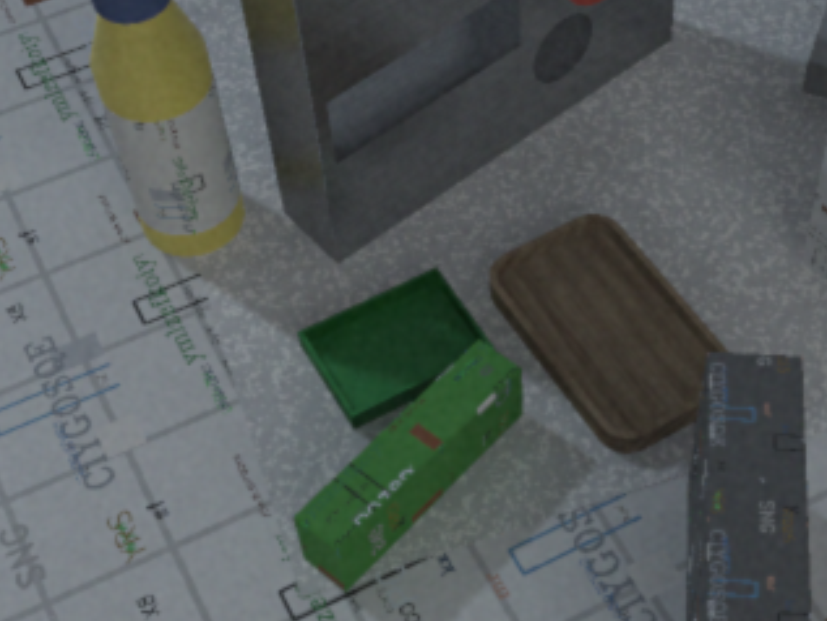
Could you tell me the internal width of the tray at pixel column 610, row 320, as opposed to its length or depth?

2 inches.

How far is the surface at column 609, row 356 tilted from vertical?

90°.

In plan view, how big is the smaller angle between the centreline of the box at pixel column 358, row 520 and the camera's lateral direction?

48°.

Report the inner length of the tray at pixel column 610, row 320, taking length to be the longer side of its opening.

4 inches.

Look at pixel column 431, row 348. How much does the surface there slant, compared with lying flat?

0°.

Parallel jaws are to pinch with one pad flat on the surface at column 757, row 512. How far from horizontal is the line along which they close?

90°.

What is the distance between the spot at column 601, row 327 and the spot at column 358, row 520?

6 inches.

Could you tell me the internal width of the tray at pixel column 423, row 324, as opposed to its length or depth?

2 inches.

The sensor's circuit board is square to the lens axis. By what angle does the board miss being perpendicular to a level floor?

53°.

